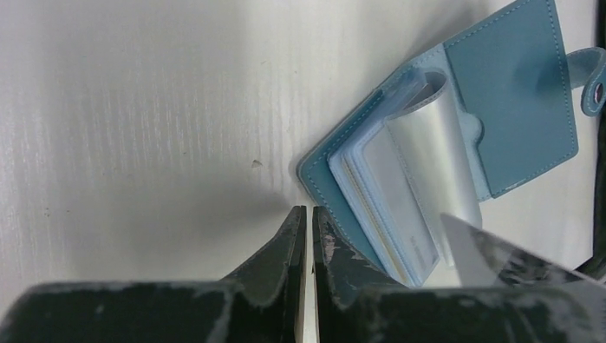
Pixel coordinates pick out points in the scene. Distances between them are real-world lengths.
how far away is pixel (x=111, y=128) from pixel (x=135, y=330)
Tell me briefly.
Close to 3.7 inches.

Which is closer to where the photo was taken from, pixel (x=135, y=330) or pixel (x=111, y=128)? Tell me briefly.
Closer: pixel (x=135, y=330)

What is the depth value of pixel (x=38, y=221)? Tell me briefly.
Around 4.1 inches.

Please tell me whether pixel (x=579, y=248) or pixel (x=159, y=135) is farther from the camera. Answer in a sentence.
I think pixel (x=579, y=248).

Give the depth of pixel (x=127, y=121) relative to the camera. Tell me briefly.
4.5 inches from the camera.

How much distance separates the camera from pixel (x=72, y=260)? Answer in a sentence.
The camera is 4.3 inches from pixel (x=72, y=260).

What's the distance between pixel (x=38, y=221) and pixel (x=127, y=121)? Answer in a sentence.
They're about 1.4 inches apart.

